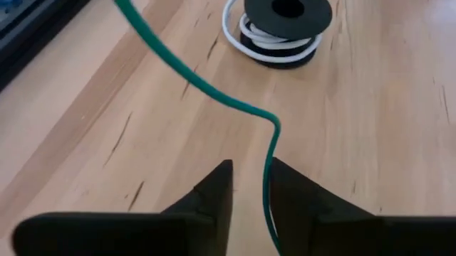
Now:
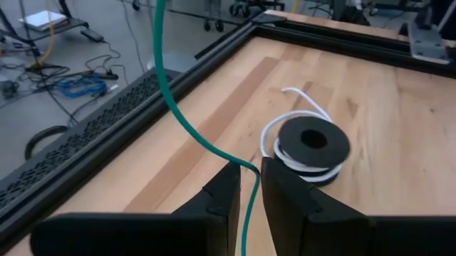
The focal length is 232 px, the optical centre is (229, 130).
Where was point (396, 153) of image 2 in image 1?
[377, 24]
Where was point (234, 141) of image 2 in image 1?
[188, 26]
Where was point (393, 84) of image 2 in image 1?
out of view
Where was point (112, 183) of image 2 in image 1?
[35, 93]
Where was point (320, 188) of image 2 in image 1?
[296, 69]
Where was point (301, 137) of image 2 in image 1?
[272, 6]
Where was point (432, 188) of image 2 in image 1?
[411, 57]
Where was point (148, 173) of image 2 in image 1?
[82, 74]
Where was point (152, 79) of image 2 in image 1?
out of view
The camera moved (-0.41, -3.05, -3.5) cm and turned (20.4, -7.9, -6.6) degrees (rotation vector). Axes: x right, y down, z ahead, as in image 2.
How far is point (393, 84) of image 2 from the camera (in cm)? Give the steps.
In image 1: out of view, so can't triangulate
Depth by eye ≈ 35.3 cm
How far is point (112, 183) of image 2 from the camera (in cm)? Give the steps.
In image 1: (35, 93)
Lens distortion: small
With the camera's turn undone = (35, 93) rotated by (-20.4, 7.9, 6.6) degrees = (86, 158)
Shift in x = 86 - 112 = -26 px
Pixels from centre = 86 - 229 = -143 px
Depth = (focal length * move right - pixels from centre * move ahead) / shift = (232 * (-0.41) - (-143) * (-3.5)) / (-26) = (-95.12 - 500.5) / (-26) = -595.62 / (-26) = 22.9 cm
